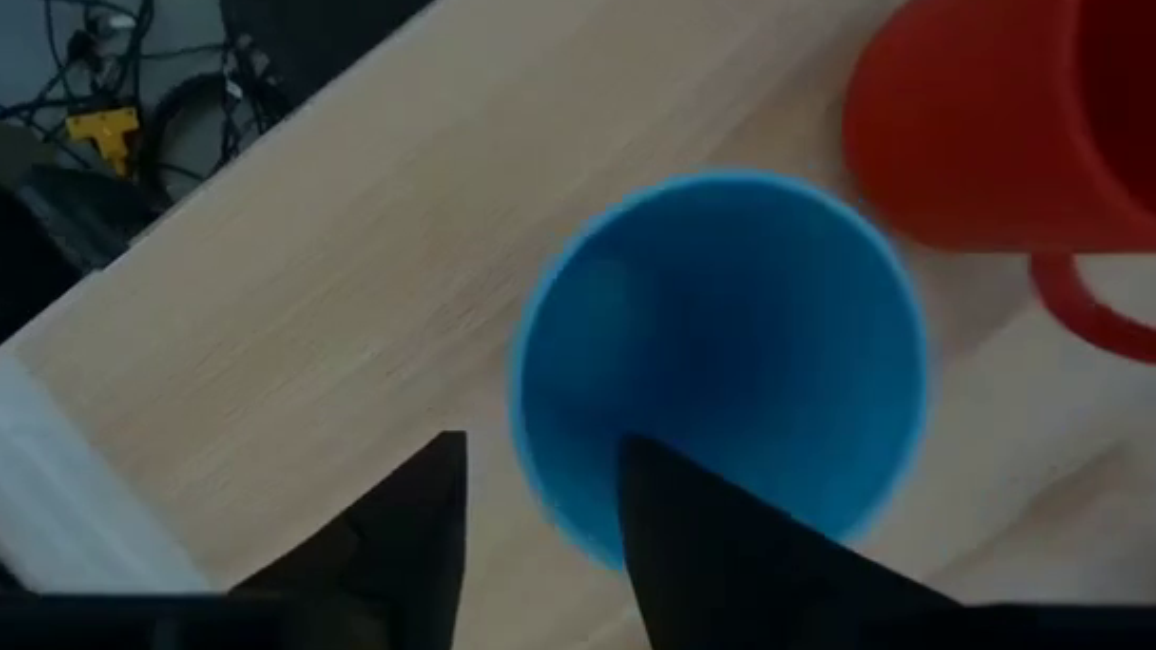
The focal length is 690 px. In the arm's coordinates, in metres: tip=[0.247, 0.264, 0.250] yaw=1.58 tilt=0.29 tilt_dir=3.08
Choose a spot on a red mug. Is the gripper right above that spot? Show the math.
Red mug: at (1005, 89)
Spot straight below the gripper: (550, 460)
Gap right in the picture ~ 0.101 m
Gap up in the picture ~ 0.073 m
Picture right, in the arm's axes = (cos(yaw), sin(yaw)) = (cos(1.58), sin(1.58)) = (-0.009, 1.000)
Picture up, in the arm's axes = (-sin(yaw), cos(yaw)) = (-1.000, -0.009)
Move = gap right * picture right + gap up * picture up = 0.101 * (-0.009, 1.000) + 0.073 * (-1.000, -0.009) = (-0.074, 0.100) m
Target = tip + move = (0.247, 0.264) + (-0.074, 0.100) = (0.173, 0.364) m
Length of the move = sqrt((-0.074)**2 + 0.100**2) = 0.124 m
Lined up (within 0.02 m)? 0.124 >= 0.02, so no
